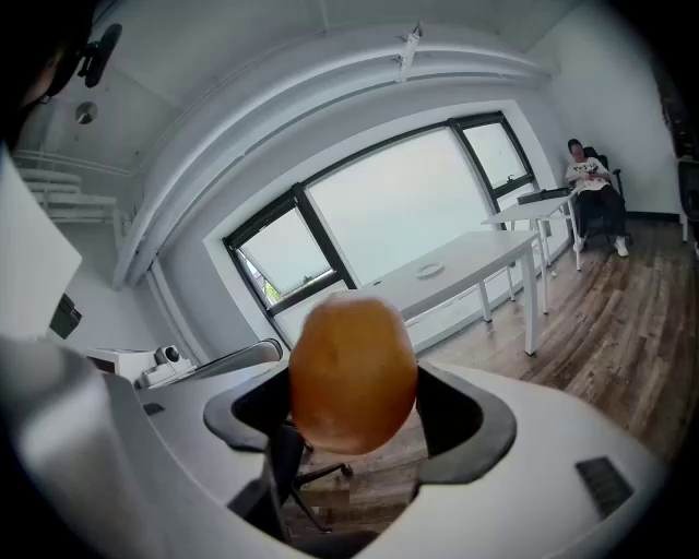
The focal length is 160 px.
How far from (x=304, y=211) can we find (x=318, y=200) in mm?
189

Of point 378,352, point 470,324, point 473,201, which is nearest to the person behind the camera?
point 378,352

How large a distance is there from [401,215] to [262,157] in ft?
4.132

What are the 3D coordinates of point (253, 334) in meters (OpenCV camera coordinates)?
(-0.857, 0.503, 1.289)

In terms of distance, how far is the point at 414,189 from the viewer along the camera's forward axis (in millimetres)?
1376

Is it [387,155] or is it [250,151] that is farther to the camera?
[387,155]

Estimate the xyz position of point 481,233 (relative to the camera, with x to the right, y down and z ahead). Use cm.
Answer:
(84.1, -28.9, 89.2)

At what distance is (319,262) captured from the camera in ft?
5.560

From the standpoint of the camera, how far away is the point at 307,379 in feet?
0.246

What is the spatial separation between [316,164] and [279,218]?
61.4 cm

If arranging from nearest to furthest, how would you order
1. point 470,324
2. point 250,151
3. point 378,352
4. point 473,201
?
point 378,352 < point 250,151 < point 470,324 < point 473,201

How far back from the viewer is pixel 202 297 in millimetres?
1235

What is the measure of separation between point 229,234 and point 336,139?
1.315 meters

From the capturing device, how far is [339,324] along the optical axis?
0.082 m

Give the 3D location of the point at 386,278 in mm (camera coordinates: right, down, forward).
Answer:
(224, 9, 1051)

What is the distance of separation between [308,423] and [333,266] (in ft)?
4.515

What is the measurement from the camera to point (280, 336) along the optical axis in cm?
156.8

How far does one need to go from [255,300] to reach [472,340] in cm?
195.6

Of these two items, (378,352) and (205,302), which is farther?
(205,302)

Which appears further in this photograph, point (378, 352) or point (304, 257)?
point (304, 257)

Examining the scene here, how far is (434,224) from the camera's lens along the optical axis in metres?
1.435

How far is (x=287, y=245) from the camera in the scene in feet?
5.184

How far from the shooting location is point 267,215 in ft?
4.480
